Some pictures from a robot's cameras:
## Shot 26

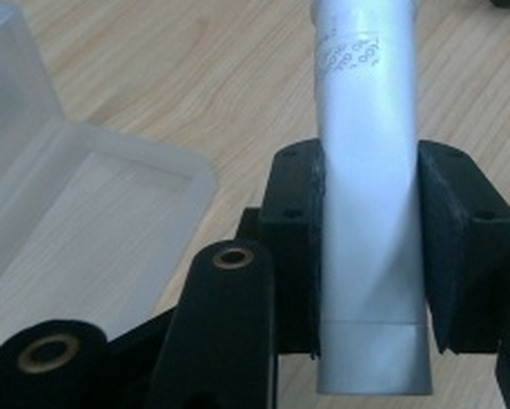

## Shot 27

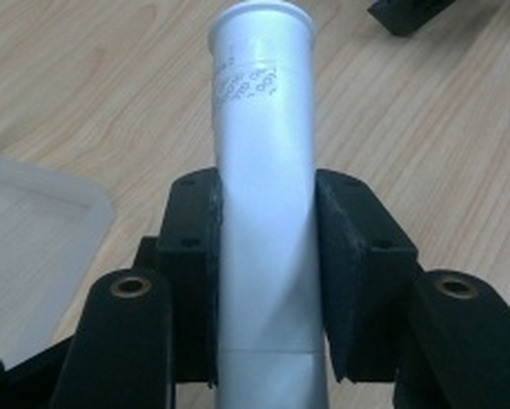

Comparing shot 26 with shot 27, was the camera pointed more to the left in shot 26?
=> yes
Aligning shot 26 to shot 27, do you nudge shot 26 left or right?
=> left
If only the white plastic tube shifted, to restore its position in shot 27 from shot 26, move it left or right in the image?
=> left
